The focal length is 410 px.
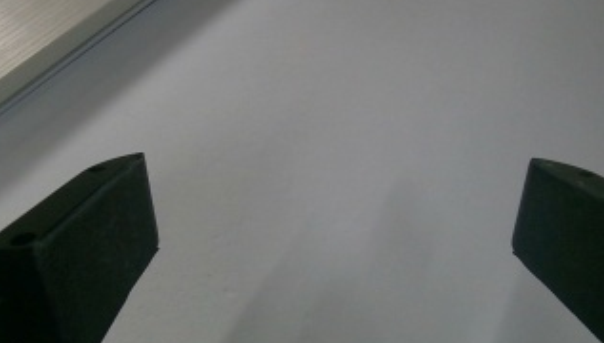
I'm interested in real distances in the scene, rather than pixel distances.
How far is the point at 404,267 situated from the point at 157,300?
0.085 meters

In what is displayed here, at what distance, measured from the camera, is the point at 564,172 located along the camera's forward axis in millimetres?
82

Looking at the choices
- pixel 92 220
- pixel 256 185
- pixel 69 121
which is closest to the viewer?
pixel 92 220

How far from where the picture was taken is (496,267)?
0.137 m

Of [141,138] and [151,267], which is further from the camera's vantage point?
[141,138]

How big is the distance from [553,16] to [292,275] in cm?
18.4

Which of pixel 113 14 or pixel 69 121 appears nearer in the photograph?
pixel 69 121

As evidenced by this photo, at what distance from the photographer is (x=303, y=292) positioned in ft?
0.449

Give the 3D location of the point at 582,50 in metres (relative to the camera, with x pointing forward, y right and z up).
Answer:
(0.192, 0.131, 0.057)

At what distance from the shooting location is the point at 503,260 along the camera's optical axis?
0.453 ft

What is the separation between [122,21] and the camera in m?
0.224

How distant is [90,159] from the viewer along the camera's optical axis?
0.176 metres

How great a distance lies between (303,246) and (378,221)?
28 millimetres

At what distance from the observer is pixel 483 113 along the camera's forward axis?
0.574 ft

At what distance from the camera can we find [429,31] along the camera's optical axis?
0.206 m

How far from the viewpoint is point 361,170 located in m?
0.163

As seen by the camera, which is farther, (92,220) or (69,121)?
(69,121)

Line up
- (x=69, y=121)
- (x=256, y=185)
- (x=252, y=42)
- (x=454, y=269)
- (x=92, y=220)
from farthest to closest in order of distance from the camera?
(x=252, y=42)
(x=69, y=121)
(x=256, y=185)
(x=454, y=269)
(x=92, y=220)

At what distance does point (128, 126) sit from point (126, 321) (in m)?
0.088

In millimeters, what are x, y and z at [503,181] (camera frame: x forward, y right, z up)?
(155, 77, -4)

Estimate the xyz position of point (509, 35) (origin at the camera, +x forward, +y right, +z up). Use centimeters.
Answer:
(20.0, 10.1, 6.6)

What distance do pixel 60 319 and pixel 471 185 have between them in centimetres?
13.8

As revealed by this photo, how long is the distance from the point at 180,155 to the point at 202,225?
0.036 m
